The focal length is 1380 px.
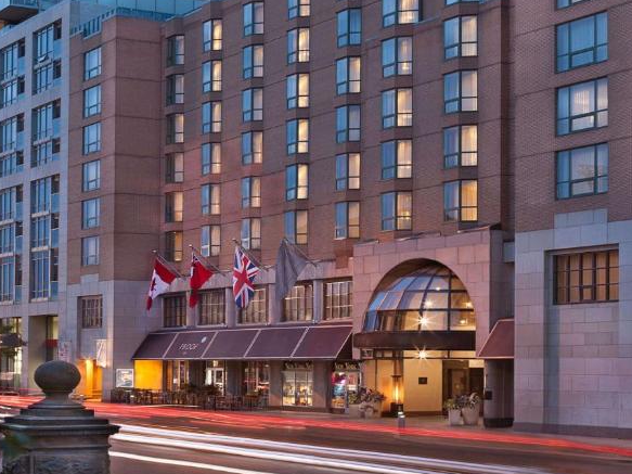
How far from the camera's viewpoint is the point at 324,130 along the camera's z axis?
7311 cm

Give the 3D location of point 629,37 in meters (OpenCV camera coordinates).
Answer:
(11.51, -7.33, 50.79)

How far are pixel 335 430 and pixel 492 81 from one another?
17.3m

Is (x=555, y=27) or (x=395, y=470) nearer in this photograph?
(x=395, y=470)

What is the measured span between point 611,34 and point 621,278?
29.9ft

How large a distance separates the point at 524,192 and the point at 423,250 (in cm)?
858

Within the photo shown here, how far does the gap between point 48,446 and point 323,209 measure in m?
61.2

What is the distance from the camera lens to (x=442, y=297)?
61.5m

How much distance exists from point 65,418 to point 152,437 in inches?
1374

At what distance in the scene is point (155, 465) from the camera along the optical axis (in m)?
35.0

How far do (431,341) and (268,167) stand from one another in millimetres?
20448

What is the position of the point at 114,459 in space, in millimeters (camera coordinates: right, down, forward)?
(-5380, 5928, 36884)

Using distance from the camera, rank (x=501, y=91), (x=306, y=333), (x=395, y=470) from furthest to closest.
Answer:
(x=306, y=333), (x=501, y=91), (x=395, y=470)

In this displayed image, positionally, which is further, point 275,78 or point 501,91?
point 275,78

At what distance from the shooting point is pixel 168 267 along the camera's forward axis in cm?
7875

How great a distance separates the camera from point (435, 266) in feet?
209

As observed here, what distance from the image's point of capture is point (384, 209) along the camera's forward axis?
6754 cm

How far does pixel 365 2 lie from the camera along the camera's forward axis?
7047cm

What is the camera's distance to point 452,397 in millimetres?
66744

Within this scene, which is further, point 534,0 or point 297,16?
point 297,16

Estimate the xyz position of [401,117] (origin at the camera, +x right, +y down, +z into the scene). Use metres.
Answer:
(4.16, -5.80, 67.10)

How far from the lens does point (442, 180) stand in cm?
6377

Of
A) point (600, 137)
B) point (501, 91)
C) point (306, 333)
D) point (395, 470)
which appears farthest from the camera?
point (306, 333)
